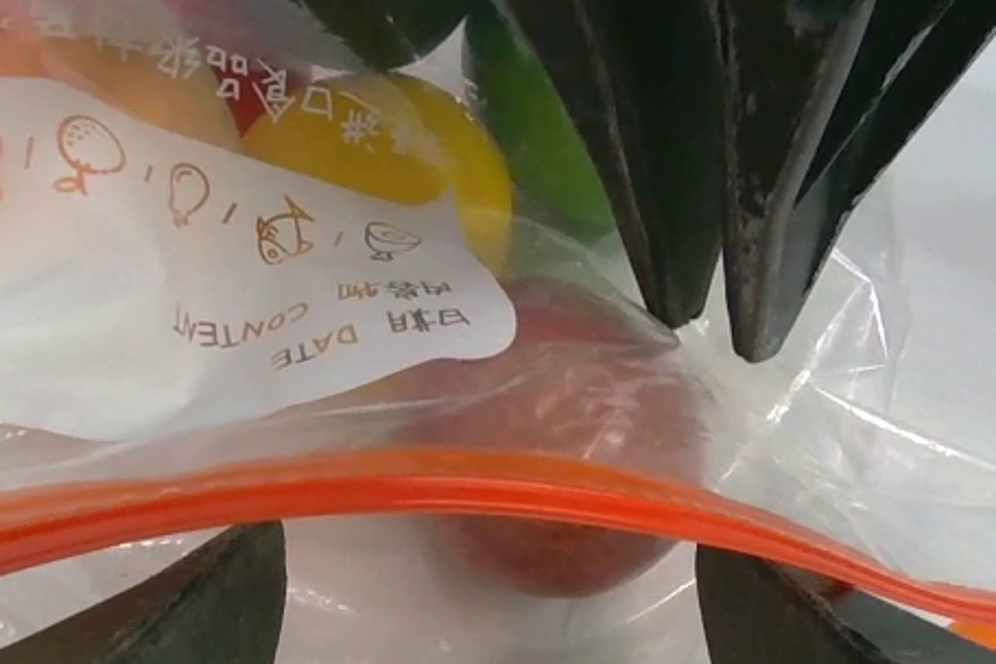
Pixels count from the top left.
Along the approach axis, how far is the white printed label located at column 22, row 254 ahead of the jaws?
0.3 inches
how much to nudge the hand left or right for the bag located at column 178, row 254
Left: 1.7 inches
What distance is the bag from the camera at?
4.7 inches
How far do I shift left or right to line up with the white printed label?
Left: 2.4 inches
